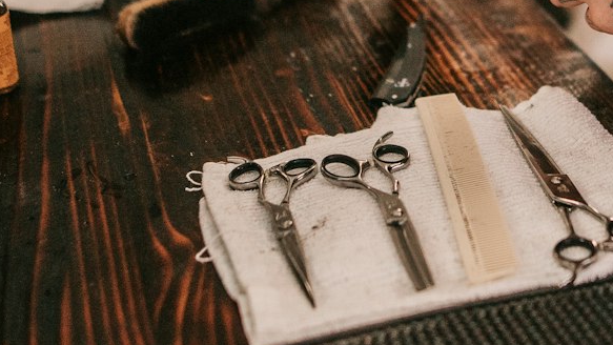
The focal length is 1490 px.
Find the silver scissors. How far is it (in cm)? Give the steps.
Position in the image: (572, 205)
Endpoints: (501, 110), (607, 249)
Span in pixels = √((607 − 501)² + (249 − 110)²) = 175 px
Actual span ≈ 9.1 cm
Distance from the camera = focal length × actual span / span in pixels = 1490 × 9.1 / 175 = 77.5 cm
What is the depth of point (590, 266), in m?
0.743
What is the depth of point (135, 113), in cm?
90.3
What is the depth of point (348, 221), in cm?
77.9
